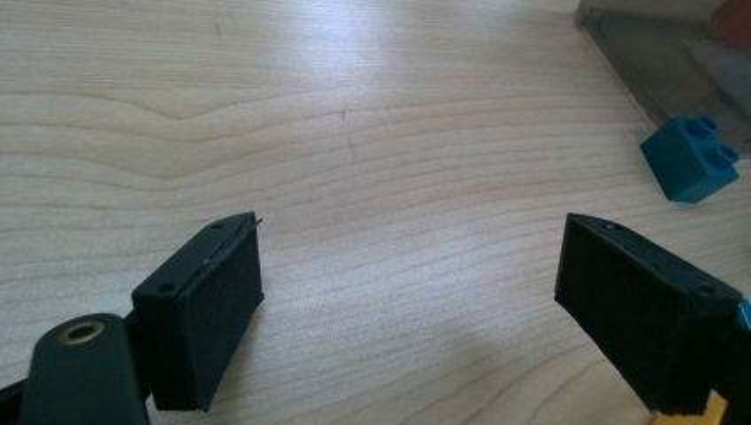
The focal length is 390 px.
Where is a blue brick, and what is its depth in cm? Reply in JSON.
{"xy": [691, 158], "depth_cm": 15.4}
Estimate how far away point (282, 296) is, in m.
0.106
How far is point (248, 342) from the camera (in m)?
0.098
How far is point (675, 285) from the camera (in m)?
0.057
